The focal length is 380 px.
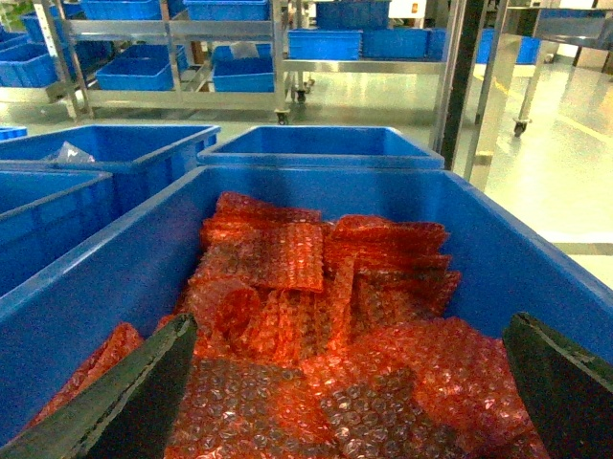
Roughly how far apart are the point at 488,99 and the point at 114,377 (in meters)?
0.799

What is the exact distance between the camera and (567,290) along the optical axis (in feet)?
0.795

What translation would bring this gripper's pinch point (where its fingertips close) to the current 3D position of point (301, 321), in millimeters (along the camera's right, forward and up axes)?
(-19, 237, -51)

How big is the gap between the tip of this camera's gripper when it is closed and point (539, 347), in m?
0.045

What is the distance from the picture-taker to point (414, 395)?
0.248 metres

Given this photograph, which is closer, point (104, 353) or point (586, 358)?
point (586, 358)

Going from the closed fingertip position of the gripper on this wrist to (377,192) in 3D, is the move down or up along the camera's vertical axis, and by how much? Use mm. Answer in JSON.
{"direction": "up", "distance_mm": 87}

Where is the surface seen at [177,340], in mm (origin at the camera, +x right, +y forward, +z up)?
(-30, 86, -23)

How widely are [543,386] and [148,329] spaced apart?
324 millimetres

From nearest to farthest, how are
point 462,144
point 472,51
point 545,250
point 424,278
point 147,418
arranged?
1. point 147,418
2. point 545,250
3. point 424,278
4. point 472,51
5. point 462,144

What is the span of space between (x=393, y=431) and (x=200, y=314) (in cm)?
18.2

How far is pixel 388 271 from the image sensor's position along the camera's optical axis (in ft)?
1.453

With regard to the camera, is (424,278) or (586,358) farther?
(424,278)

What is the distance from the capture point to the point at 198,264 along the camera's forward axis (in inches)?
18.14

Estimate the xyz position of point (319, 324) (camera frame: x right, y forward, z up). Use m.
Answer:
(0.006, 0.341, -0.077)

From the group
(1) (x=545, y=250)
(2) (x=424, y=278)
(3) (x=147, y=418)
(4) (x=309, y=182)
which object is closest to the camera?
(3) (x=147, y=418)

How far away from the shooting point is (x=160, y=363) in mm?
79

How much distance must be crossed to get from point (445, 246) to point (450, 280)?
5.5 cm

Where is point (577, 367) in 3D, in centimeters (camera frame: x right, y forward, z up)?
(5.5, 7.9, -2.7)

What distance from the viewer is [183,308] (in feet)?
1.249

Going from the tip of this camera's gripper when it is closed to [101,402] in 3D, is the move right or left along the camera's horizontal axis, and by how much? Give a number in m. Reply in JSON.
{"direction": "left", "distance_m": 0.046}

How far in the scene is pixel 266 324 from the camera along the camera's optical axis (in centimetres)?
32.3

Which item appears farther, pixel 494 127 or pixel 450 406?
pixel 494 127

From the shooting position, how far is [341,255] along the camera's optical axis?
436mm

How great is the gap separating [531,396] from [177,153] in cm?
70.7

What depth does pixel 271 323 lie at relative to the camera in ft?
1.062

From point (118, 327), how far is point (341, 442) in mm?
181
